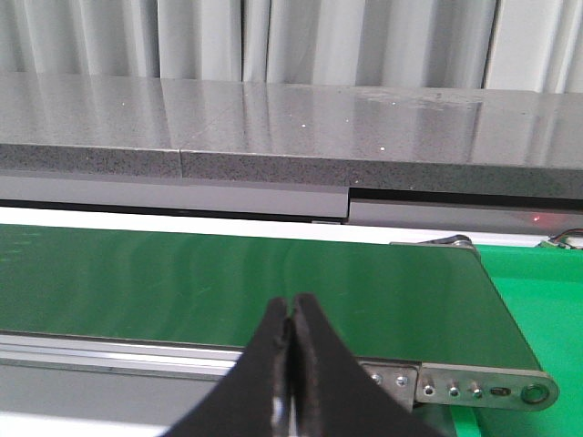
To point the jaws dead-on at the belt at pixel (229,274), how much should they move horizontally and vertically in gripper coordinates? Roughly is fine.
left by 5 cm; down by 11 cm

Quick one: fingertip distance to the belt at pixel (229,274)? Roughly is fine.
approx. 25 cm

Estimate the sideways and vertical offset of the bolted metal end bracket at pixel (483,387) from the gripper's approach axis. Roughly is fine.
right by 11 cm; down by 13 cm

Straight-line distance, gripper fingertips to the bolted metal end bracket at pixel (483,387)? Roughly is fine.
approx. 21 cm

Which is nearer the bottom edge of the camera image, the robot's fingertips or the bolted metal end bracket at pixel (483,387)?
the bolted metal end bracket at pixel (483,387)

